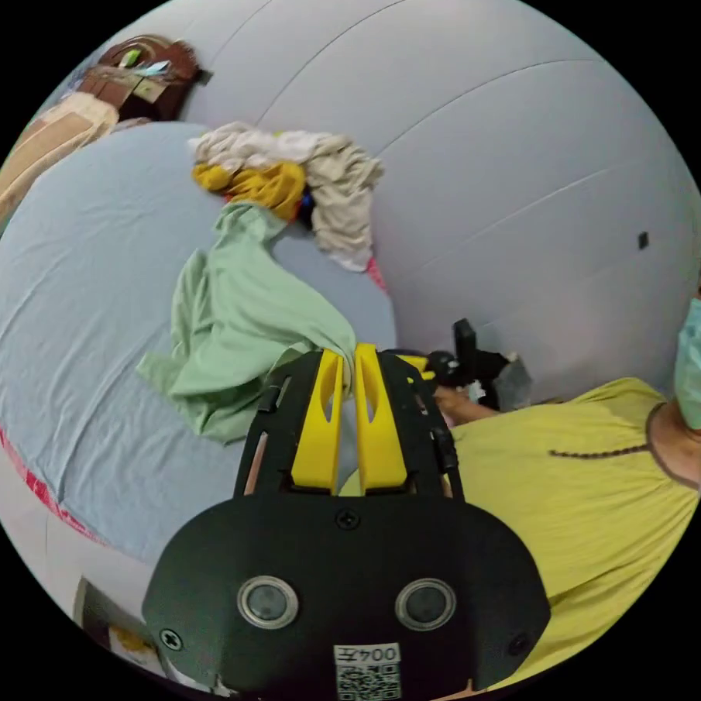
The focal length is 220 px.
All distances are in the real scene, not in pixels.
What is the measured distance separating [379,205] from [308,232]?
48.8cm

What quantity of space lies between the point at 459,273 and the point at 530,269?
38.5 cm

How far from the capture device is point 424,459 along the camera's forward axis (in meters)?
0.066

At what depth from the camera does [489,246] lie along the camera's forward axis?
33.87 inches

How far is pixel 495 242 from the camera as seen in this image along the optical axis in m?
0.831

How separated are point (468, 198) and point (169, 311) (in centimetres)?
112.5

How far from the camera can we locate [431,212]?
2.817ft

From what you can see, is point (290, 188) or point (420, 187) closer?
point (290, 188)

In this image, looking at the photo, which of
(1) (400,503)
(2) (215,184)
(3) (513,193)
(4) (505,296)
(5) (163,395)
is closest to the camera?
(1) (400,503)

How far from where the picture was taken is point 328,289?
0.638 meters

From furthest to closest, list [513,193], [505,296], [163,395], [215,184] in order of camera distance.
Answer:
[505,296], [513,193], [215,184], [163,395]

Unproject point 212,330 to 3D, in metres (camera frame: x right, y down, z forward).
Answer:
(-0.245, -0.035, 0.342)

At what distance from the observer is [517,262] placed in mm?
844

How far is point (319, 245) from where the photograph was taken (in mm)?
658

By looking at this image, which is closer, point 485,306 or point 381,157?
point 381,157

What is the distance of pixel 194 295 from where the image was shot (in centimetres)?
35.0

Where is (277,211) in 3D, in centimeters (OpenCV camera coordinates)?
(-20.0, -38.3, 51.3)

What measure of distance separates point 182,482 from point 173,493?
24 mm

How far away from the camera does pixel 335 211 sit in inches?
23.00

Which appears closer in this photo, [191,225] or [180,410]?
[180,410]

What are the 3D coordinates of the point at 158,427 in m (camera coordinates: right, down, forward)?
(-0.294, 0.120, 0.244)

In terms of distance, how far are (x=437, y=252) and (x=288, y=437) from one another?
1.152 m

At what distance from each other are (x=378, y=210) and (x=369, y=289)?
476mm
